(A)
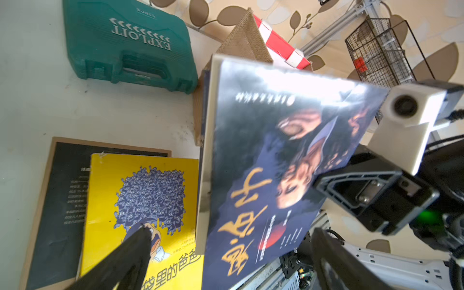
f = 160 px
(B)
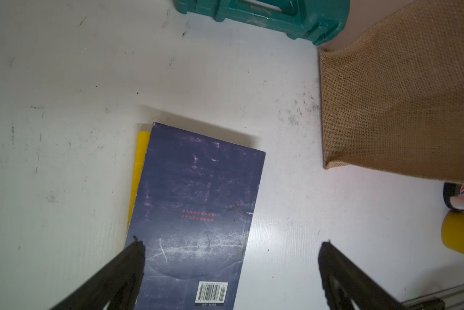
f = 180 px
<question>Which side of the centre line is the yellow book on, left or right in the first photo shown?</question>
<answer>left</answer>
